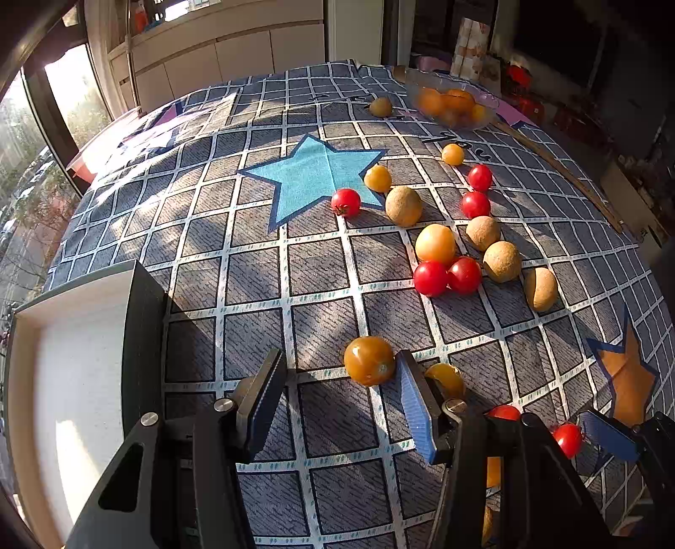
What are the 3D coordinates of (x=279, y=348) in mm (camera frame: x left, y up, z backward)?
(31, -31, -129)

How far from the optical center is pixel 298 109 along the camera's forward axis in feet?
0.825

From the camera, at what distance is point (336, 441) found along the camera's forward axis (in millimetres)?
107

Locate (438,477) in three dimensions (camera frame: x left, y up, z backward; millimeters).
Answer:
(-48, -92, -95)

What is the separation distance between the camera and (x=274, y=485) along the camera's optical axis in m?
0.094

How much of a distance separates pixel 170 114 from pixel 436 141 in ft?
1.465

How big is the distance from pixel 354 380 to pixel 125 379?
111 millimetres

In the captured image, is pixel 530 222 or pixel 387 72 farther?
pixel 387 72

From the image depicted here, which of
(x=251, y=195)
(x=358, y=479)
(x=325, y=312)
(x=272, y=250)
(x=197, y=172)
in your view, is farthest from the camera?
(x=197, y=172)

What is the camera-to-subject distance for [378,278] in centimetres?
14.8

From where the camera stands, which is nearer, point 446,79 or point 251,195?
point 251,195

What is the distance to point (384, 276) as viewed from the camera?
0.488ft

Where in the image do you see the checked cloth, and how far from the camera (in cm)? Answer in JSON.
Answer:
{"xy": [253, 274], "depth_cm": 15.1}

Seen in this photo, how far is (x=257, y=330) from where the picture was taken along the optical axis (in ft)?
0.437

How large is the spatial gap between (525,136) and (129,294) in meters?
0.491

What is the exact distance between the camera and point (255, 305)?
0.462 feet

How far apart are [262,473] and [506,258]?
6.90 inches

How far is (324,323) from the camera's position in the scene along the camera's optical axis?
0.136 metres
